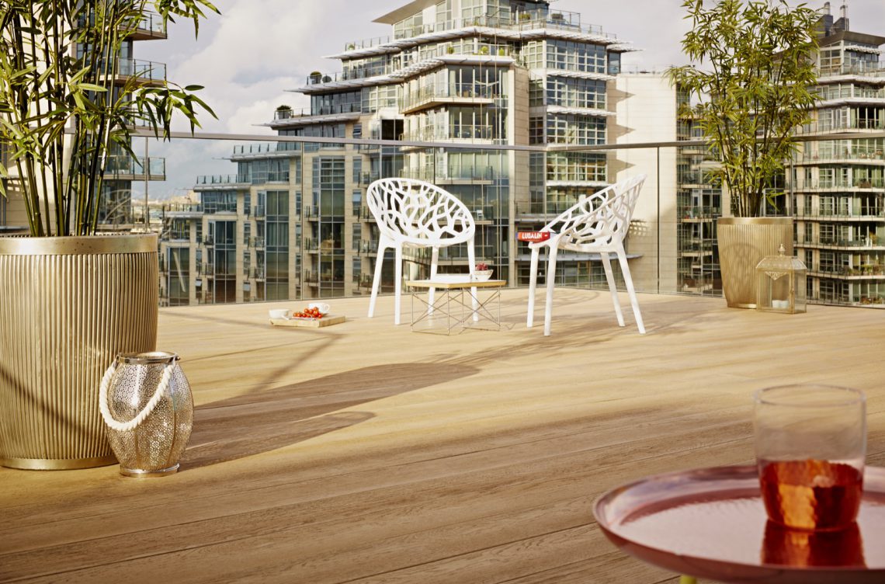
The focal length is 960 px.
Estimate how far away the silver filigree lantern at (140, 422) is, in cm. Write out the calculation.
Edges: (144, 352), (144, 476)
Physical span ≈ 25.3 cm
Span in pixels = 476 - 352 = 124 px
Depth = focal length × physical span / span in pixels = 960 × 25.3 / 124 = 195.9 cm
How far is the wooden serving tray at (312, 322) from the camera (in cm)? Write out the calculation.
Edges: (270, 324), (346, 320)
Physical span ≈ 37.8 cm
Span in pixels = √((346 - 270)² + (324 - 320)²) = 76 px
Depth = focal length × physical span / span in pixels = 960 × 37.8 / 76 = 477.5 cm
